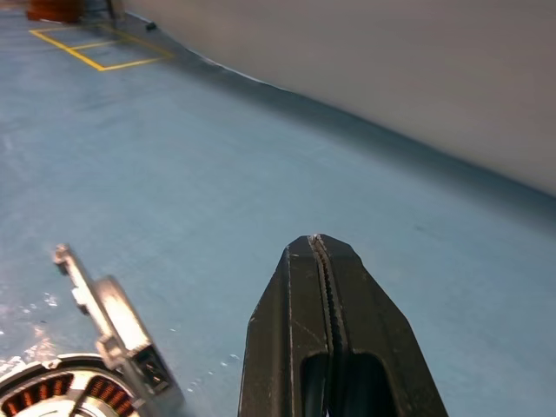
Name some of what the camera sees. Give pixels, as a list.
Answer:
- lid [113, 317]

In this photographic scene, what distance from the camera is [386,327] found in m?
0.07

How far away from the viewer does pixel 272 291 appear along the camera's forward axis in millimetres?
74

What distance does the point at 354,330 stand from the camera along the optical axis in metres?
0.06

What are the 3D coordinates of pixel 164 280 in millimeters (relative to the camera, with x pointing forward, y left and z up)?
(270, 86, -57)

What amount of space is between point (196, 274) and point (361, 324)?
0.757ft

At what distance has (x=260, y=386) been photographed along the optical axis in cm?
5.6

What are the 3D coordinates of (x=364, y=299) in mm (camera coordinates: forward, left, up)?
(69, -18, -18)

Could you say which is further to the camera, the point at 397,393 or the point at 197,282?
the point at 197,282

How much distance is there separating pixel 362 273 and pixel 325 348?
0.02 m

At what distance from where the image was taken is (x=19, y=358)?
21.1 cm

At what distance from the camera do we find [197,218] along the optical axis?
330mm

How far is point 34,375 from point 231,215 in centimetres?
20.3

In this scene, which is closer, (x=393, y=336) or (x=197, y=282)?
(x=393, y=336)

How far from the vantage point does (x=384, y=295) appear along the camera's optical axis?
0.07 m

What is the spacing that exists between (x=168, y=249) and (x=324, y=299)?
24.9cm

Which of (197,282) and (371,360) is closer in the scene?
(371,360)

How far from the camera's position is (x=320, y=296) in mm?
69
